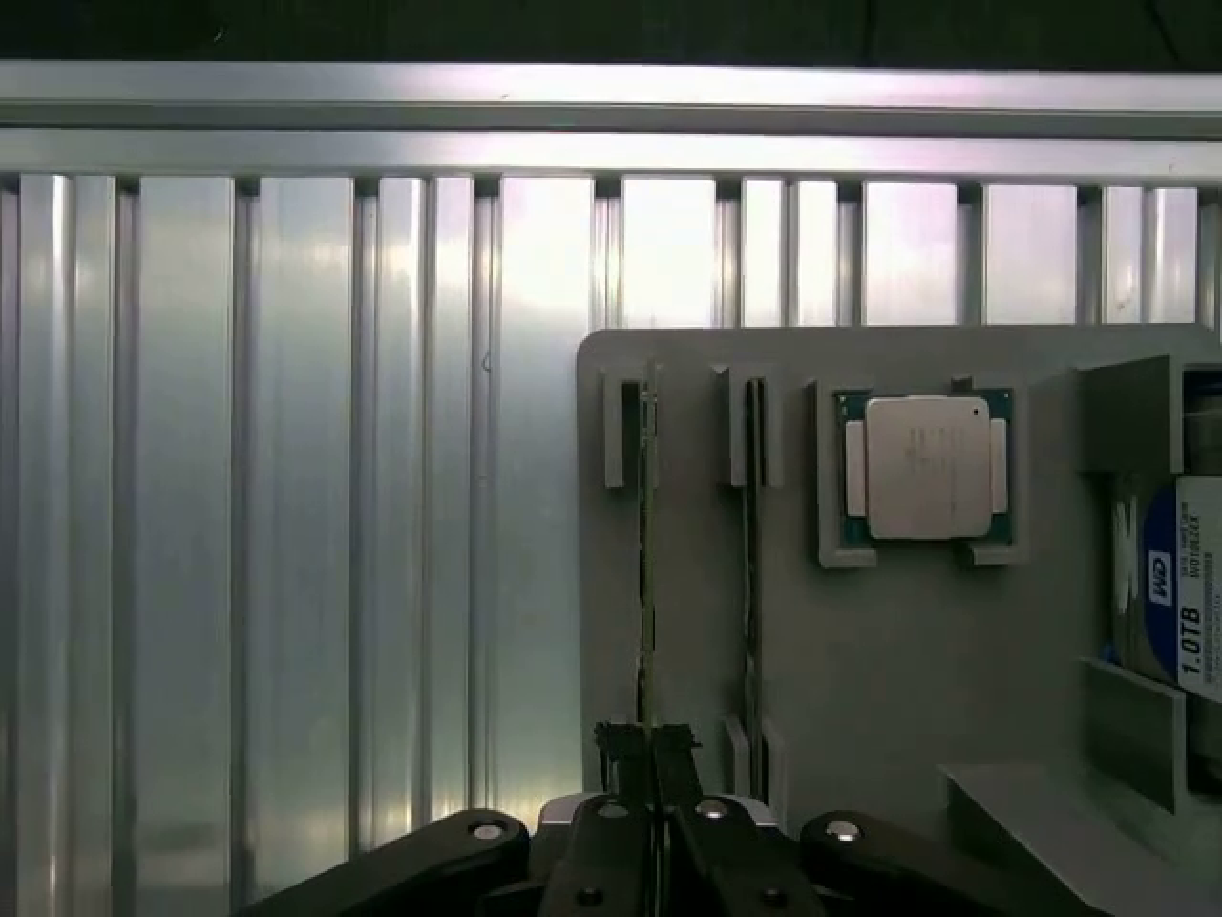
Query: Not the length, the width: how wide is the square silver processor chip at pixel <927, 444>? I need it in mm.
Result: 38 mm
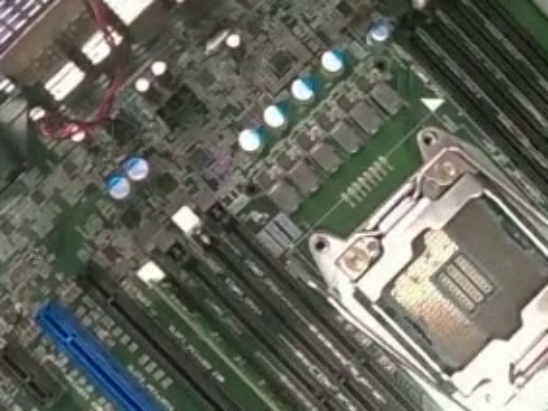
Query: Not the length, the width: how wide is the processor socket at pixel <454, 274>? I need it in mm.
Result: 84 mm
